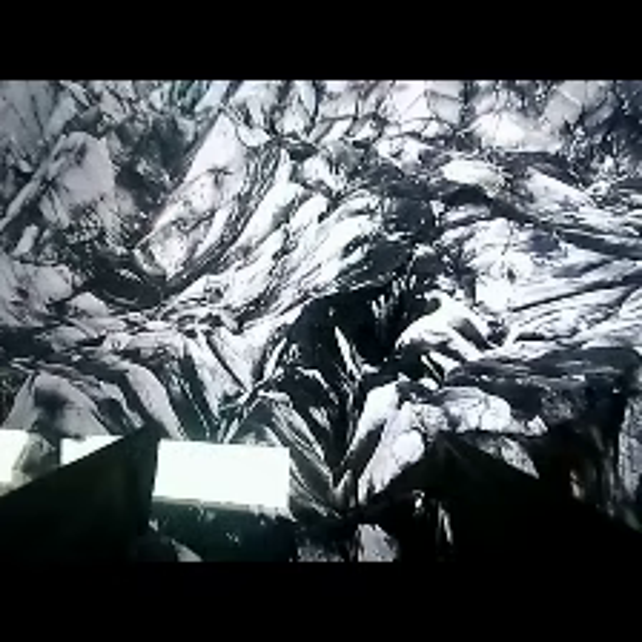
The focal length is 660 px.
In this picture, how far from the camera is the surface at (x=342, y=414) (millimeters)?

418 millimeters

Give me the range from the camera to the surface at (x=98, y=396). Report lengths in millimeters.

456 millimeters

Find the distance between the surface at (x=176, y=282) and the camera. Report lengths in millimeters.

439 millimeters

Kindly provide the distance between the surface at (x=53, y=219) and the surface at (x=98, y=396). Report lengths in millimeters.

127 millimeters

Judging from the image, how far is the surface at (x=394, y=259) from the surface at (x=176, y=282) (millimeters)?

144 millimeters

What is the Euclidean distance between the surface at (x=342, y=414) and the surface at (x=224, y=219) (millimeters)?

148 millimeters

